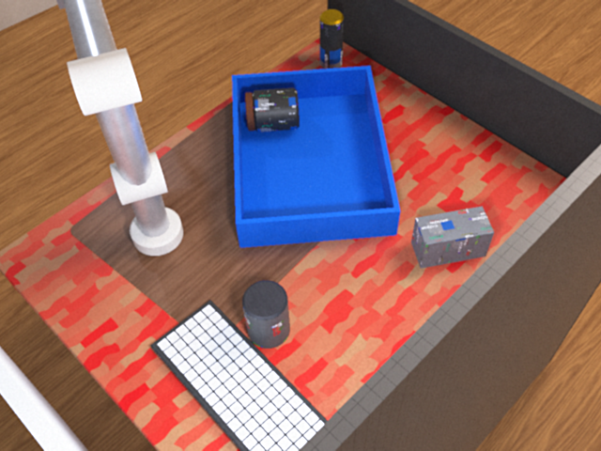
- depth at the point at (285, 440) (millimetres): 1049
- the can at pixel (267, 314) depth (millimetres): 1076
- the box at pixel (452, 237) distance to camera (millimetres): 1193
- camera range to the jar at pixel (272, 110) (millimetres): 1391
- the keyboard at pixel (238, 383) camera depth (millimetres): 1109
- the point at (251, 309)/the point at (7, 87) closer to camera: point at (251, 309)
